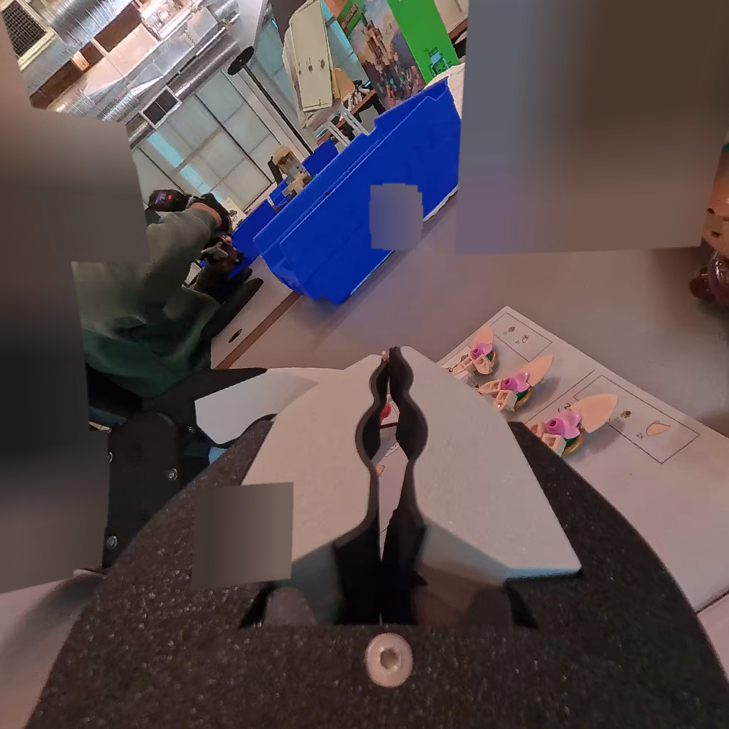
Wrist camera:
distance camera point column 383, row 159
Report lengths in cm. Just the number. 47.2
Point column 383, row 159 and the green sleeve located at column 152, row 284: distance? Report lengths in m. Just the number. 0.507
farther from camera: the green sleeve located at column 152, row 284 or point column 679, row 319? green sleeve located at column 152, row 284
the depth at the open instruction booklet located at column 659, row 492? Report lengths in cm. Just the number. 13.5
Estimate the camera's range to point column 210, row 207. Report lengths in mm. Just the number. 928
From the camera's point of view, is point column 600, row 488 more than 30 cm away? No
